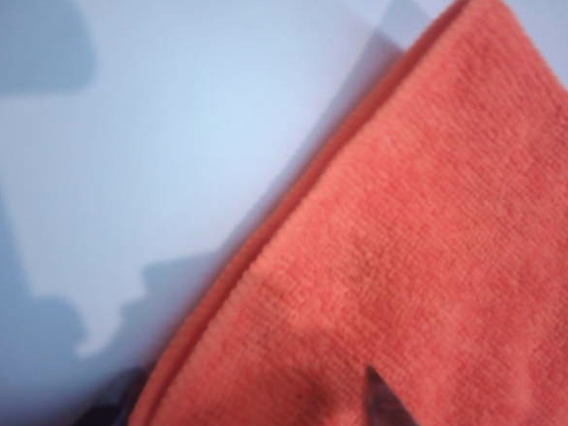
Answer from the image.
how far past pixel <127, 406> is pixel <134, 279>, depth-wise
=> 0.8 inches
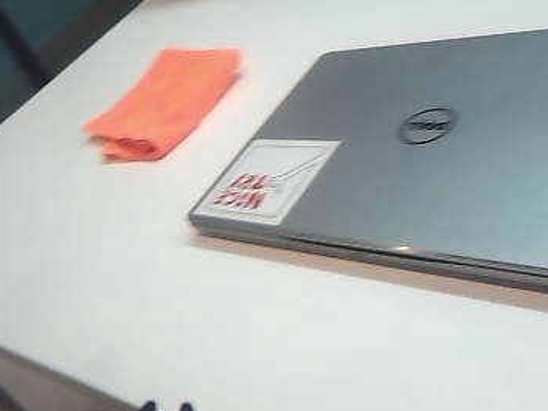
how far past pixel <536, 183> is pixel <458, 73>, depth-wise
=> 4.8 inches
